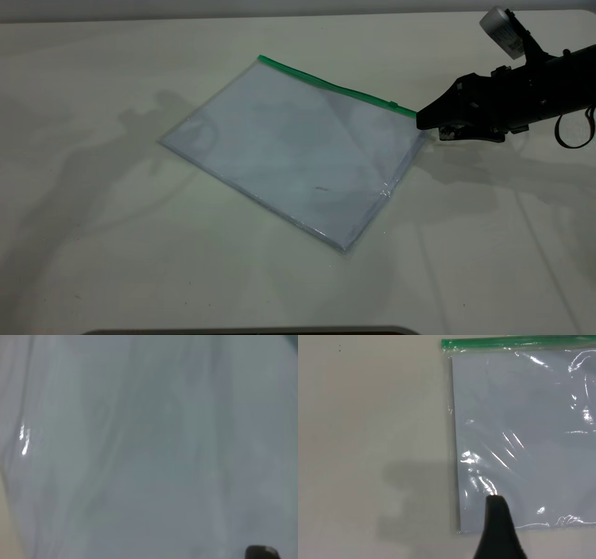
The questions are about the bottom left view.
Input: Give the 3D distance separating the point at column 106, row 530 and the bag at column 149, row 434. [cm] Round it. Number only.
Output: 6
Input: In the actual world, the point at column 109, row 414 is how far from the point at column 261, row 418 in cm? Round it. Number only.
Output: 10
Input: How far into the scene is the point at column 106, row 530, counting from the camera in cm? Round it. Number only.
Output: 27
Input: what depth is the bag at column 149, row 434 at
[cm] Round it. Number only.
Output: 25
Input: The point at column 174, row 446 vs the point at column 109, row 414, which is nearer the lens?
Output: point at column 174, row 446
